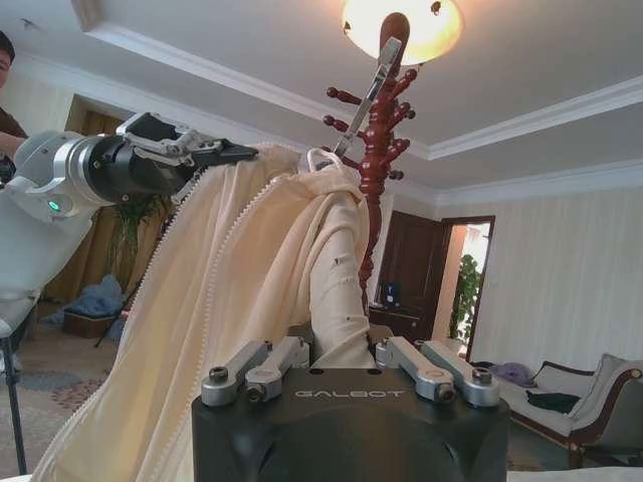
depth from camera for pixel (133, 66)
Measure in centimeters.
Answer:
352.8 centimeters from the camera.
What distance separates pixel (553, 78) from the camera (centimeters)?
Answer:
The camera is 264.8 centimeters from pixel (553, 78).
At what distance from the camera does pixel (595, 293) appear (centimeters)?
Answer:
345.2 centimeters, roughly.
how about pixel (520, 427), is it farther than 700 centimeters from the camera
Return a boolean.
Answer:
False
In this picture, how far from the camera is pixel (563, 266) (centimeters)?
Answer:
Roughly 378.4 centimeters.
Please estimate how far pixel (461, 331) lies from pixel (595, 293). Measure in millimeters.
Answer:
Close to 2445 millimeters.
